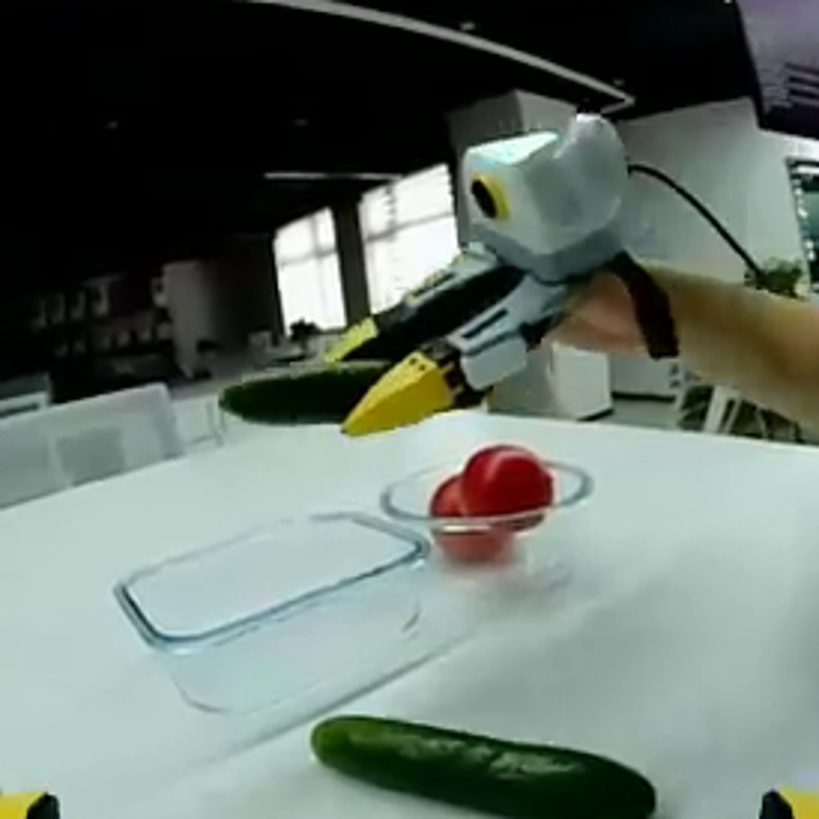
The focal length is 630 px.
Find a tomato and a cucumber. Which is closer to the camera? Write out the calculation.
Tomato: pixel (500, 482), depth ≈ 43.0 cm
Cucumber: pixel (500, 778), depth ≈ 23.5 cm
Depths: 23.5 < 43.0
Closer to the camera: cucumber
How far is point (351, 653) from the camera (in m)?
0.39
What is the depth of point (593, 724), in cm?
29.4
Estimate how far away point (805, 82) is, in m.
0.59
